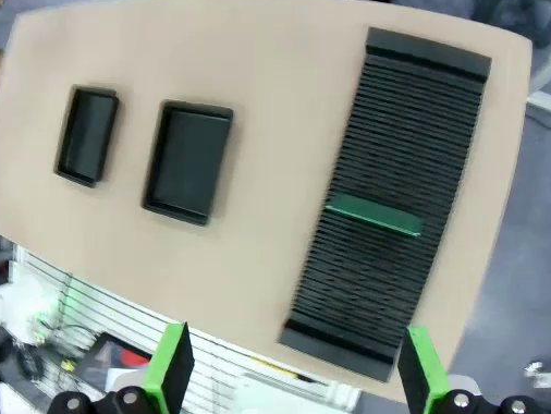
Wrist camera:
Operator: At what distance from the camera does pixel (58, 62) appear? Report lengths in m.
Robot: 0.761 metres
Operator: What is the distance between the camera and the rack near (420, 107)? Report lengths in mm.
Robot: 506 millimetres
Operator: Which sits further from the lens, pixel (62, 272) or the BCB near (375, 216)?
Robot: pixel (62, 272)
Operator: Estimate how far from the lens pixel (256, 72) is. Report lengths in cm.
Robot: 60.8 centimetres
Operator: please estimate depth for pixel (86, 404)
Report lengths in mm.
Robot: 84 millimetres
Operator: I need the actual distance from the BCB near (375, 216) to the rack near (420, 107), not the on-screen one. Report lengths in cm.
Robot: 16.9 centimetres
